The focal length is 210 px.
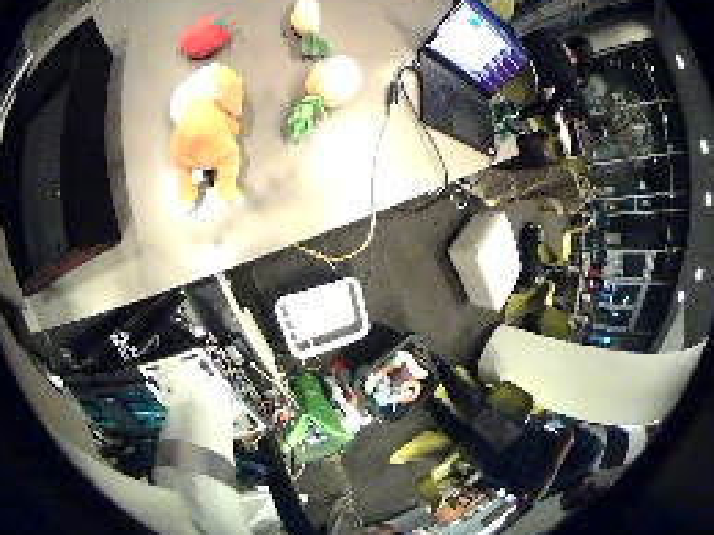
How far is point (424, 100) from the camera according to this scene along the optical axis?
38.2cm

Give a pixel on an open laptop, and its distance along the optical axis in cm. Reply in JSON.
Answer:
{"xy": [468, 56], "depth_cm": 34.5}

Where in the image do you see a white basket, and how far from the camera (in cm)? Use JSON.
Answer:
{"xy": [322, 314], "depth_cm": 101.5}

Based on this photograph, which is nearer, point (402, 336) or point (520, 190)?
point (402, 336)

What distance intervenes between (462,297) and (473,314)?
29.3 centimetres

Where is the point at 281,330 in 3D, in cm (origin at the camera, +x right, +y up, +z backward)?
(-38.6, -34.4, -105.2)

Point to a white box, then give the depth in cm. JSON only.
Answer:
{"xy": [487, 259], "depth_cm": 119.6}

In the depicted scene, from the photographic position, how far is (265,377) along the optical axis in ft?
2.278

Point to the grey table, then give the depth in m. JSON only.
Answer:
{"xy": [325, 182], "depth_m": 0.337}

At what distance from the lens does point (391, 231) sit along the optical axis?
4.022 feet

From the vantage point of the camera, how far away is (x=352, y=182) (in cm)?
36.1

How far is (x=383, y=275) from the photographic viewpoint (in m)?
1.253

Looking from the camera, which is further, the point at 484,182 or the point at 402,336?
the point at 484,182

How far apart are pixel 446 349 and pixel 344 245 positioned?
131.1 centimetres

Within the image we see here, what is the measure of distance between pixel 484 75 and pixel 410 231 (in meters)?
0.965

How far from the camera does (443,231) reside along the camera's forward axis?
1.425 metres

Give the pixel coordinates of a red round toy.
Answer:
[204,34]

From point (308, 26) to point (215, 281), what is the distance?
2.322ft

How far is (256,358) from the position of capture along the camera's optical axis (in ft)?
2.211

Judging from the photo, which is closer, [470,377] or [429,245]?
[429,245]

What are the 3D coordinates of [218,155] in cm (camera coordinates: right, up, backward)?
(-18.3, 13.6, -20.5)

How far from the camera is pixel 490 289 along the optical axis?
4.182ft
